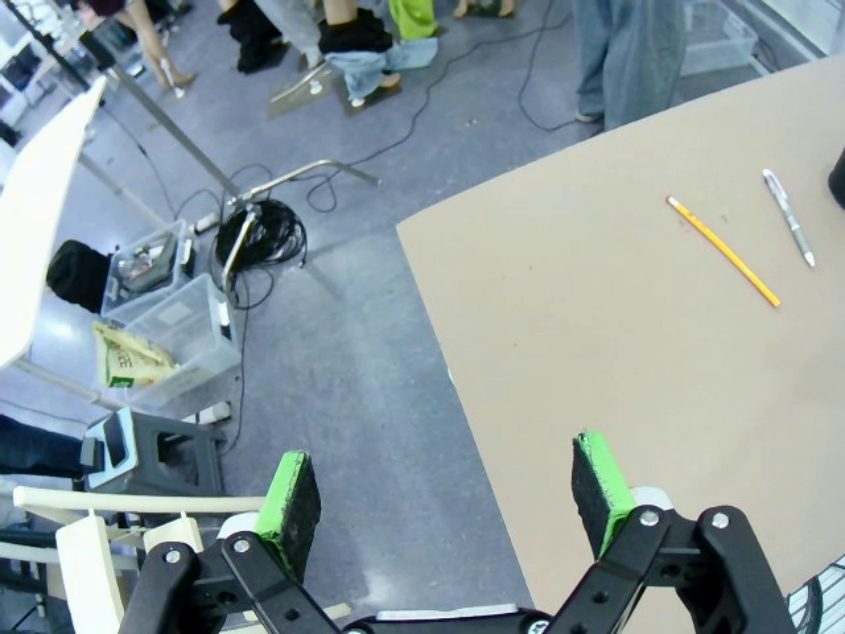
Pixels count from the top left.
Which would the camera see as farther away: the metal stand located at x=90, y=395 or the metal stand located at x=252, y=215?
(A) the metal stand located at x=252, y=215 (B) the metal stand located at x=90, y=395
(A) the metal stand located at x=252, y=215
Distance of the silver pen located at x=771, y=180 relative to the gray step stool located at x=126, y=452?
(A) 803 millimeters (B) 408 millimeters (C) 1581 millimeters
(C) 1581 millimeters
